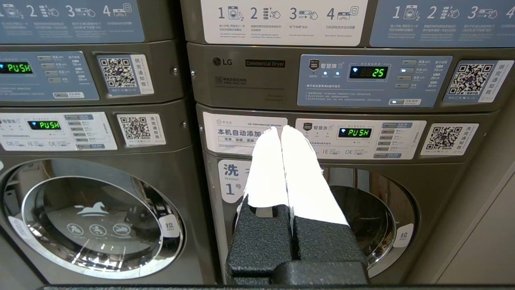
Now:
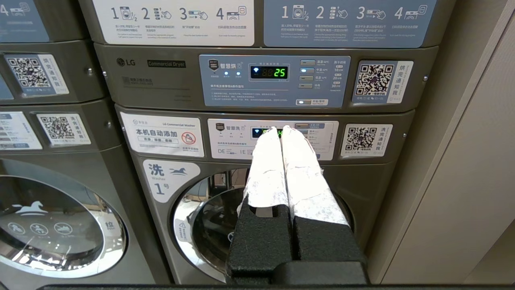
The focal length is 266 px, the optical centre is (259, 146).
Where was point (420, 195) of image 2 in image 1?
[495, 194]
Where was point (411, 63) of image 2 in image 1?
[511, 62]
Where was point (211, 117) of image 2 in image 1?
[300, 116]
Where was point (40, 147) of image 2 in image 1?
[115, 148]
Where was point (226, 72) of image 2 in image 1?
[325, 72]
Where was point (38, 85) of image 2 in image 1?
[124, 86]
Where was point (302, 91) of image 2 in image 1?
[398, 91]
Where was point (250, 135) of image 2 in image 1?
[336, 135]
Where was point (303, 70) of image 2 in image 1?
[403, 70]
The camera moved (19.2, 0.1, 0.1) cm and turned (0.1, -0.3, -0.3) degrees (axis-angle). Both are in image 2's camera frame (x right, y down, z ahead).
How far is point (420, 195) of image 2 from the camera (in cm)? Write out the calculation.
In image 1: (495, 194)
Lens distortion: small
Without the rotation = (495, 194) rotated by (-0.1, 0.3, 0.3) degrees = (497, 196)
Disparity in x = 497 - 420 = 77 px
Pixels from centre = 497 - 259 = 238 px
Depth = (focal length × move right - pixels from centre × move ahead) / disparity = (266 × 19.2 - 238 × 0.1) / 77 = (5107.2 - 23.8) / 77 = 5083.4 / 77 = 66.0 cm
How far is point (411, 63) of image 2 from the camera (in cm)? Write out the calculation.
In image 1: (511, 62)
Lens distortion: small
Without the rotation = (511, 62) rotated by (-0.1, 0.3, 0.3) degrees = (514, 63)
Disparity in x = 514 - 411 = 103 px
Pixels from centre = 514 - 259 = 255 px
Depth = (focal length × move right - pixels from centre × move ahead) / disparity = (266 × 19.2 - 255 × 0.1) / 103 = (5107.2 - 25.5) / 103 = 5081.7 / 103 = 49.3 cm
